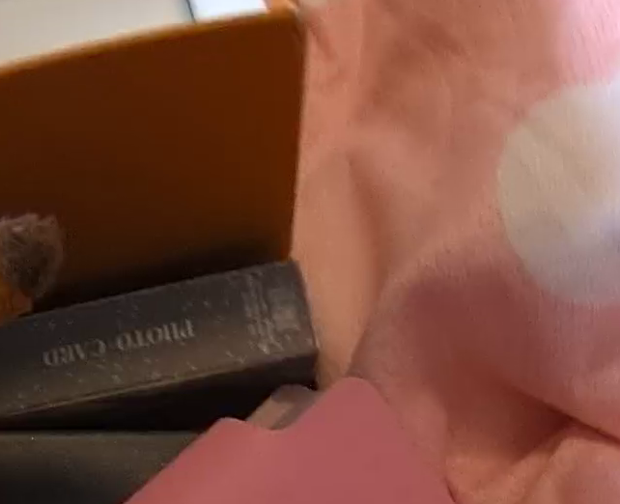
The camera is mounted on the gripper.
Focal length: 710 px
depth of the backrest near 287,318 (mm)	not visible
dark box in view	yes
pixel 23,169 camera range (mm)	121
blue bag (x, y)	not found
